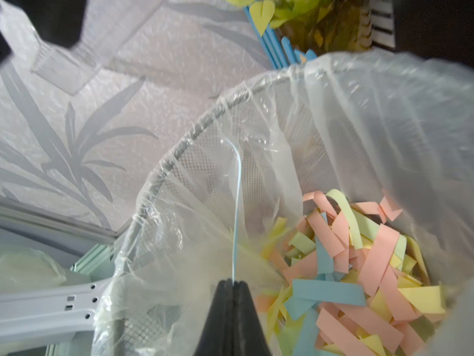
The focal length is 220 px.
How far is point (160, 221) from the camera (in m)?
0.18
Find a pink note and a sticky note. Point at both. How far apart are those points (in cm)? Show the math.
Pink note: at (381, 251), depth ≈ 24.1 cm
Sticky note: at (319, 290), depth ≈ 24.3 cm
Gap in the image plane ≈ 8.0 cm
Depth gap = 24.3 - 24.1 = 0.2 cm
Straight-line distance = √(gap in the image plane² + depth gap²) = √(8.0² + 0.2²) = 8.0 cm
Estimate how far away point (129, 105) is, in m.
0.47
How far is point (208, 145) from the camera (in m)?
0.20
